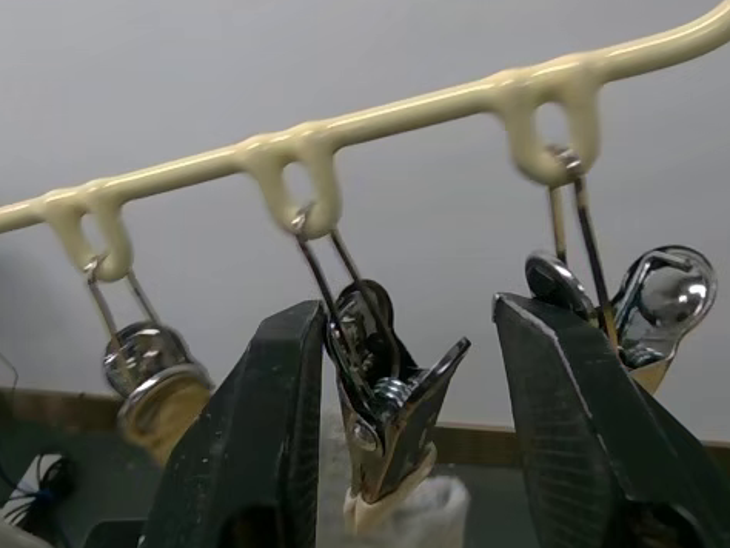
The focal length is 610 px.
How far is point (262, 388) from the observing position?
0.249ft

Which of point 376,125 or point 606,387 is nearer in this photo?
point 606,387

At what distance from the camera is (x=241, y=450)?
2.67 inches

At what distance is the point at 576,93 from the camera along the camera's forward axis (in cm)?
12.5

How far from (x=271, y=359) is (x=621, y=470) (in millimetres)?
44

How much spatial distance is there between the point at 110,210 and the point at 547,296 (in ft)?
0.364

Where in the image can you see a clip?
[382,417]

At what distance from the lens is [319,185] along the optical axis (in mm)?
144

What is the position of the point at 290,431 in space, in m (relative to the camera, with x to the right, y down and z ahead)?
(-0.009, 0.018, 0.070)

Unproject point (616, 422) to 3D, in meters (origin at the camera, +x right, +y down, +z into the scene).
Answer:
(0.028, 0.017, 0.068)

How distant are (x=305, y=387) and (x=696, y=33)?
10.9 centimetres

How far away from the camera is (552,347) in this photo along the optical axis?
0.081m

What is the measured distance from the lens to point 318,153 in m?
0.140

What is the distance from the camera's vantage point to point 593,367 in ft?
0.247

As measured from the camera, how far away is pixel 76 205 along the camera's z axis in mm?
155
